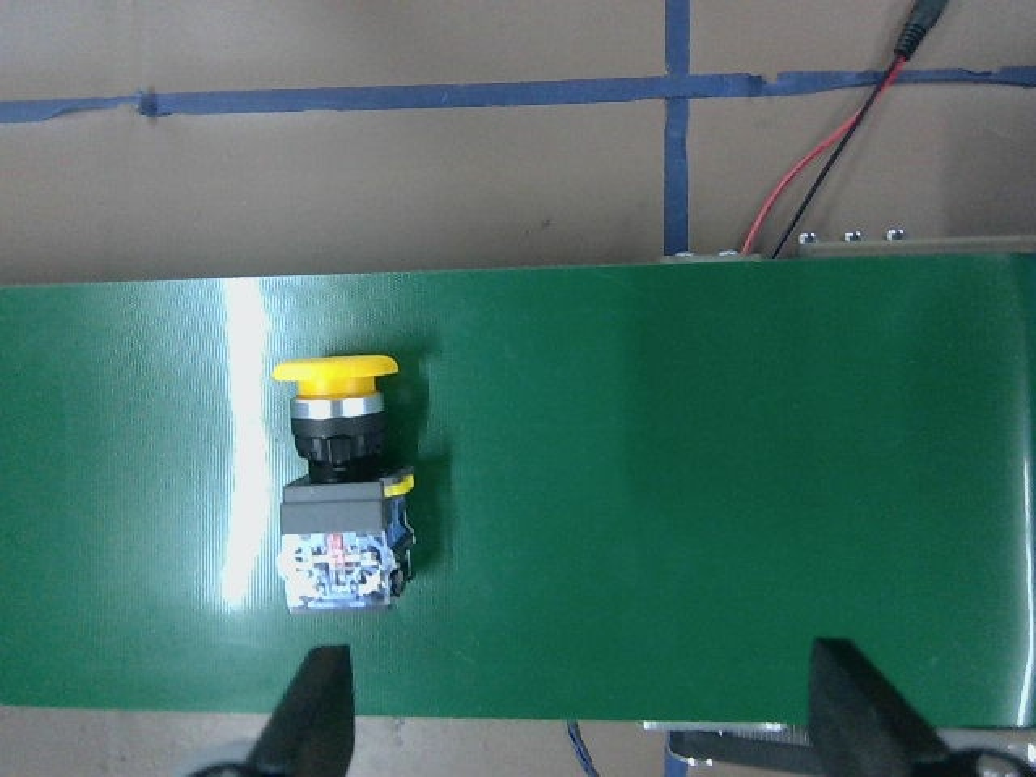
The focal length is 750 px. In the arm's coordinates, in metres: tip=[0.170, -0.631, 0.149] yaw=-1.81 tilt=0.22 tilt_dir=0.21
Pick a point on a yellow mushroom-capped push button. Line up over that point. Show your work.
Yellow mushroom-capped push button: pixel (335, 376)
Where the gripper would land: (584, 583)
Error right in the picture ~ -0.077 m
Error up in the picture ~ 0.070 m
Picture right, in the arm's axes = (cos(yaw), sin(yaw)) = (cos(-1.81), sin(-1.81)) = (-0.237, -0.972)
Picture up, in the arm's axes = (-sin(yaw), cos(yaw)) = (0.972, -0.237)
Move = error right * picture right + error up * picture up = -0.077 * (-0.237, -0.972) + 0.070 * (0.972, -0.237) = (0.086, 0.058) m
New position = tip + move = (0.170, -0.631) + (0.086, 0.058) = (0.256, -0.573) m
Length of the move = sqrt(0.086**2 + 0.058**2) = 0.104 m
Lined up already (within 0.02 m)? 0.104 >= 0.02, so no
